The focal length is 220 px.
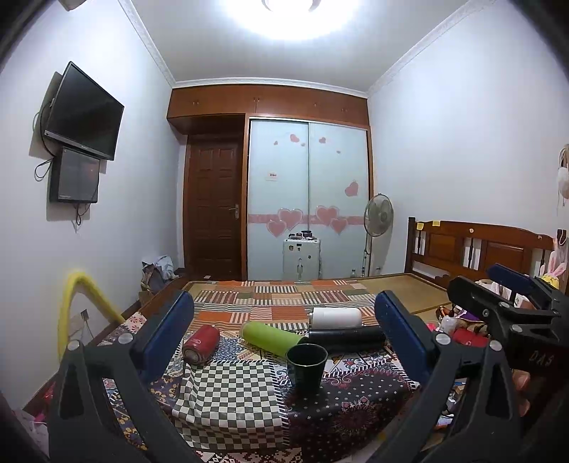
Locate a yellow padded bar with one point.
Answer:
(78, 277)

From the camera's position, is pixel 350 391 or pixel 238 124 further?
pixel 238 124

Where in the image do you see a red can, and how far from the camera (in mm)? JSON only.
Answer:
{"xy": [201, 344], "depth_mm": 401}

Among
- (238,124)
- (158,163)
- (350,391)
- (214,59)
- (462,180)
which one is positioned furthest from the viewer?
(238,124)

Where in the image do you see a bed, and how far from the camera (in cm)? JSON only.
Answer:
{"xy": [285, 295], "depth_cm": 136.0}

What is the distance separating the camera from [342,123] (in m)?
2.42

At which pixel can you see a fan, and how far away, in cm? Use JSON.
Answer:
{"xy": [379, 217], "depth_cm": 200.1}

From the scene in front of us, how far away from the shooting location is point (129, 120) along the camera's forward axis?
1354 mm

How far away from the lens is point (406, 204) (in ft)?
6.10

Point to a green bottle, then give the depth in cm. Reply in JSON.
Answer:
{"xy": [271, 337], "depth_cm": 45.5}

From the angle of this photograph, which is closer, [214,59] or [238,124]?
[214,59]

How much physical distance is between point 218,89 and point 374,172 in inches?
85.75

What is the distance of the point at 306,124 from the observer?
2396 millimetres

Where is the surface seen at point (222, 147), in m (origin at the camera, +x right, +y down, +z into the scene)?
(-0.896, -1.162, 2.864)

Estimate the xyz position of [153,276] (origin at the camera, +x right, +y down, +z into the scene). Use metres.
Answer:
(-1.243, 0.446, 1.767)

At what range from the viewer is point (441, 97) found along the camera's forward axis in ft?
3.83

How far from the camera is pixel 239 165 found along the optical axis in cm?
289.6

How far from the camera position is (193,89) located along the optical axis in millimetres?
2148

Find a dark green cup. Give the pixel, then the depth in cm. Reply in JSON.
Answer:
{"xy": [307, 367], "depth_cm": 29.7}

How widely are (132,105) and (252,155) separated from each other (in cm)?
143.4

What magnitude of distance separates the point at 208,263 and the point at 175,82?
2.51 metres

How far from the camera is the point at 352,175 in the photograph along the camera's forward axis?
249.3 cm

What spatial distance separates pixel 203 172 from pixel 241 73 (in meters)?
1.45
